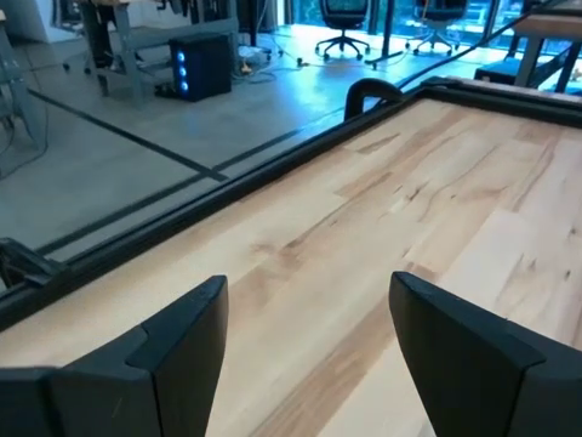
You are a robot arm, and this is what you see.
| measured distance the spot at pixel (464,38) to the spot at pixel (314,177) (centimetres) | 492.3 |
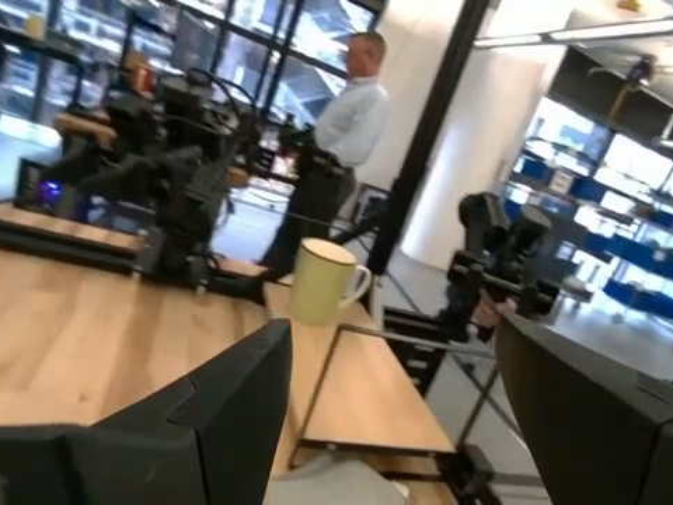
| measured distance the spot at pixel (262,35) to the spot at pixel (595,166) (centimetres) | 357.8 |
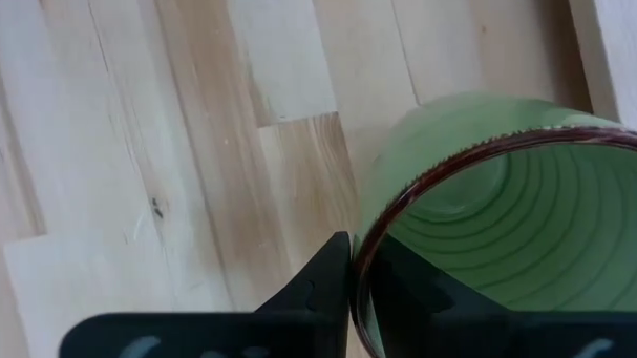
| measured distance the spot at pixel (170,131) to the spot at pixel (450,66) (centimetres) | 15.5 |
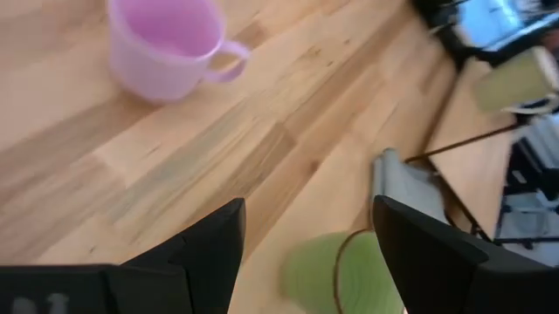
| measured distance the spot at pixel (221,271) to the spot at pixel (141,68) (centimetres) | 20.5 |
